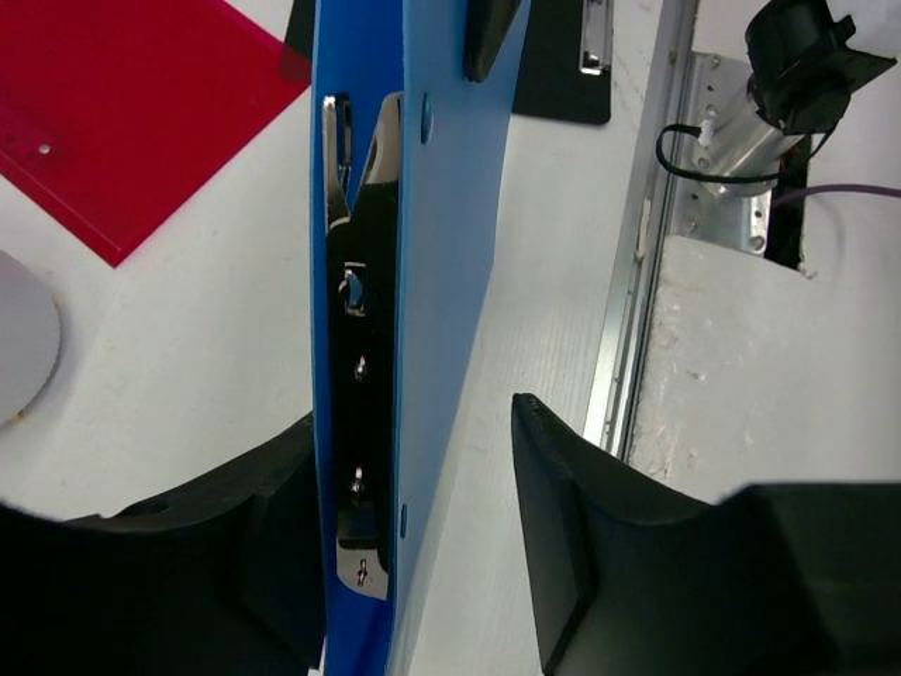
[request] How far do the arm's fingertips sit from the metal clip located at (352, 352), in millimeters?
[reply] ~59 millimeters
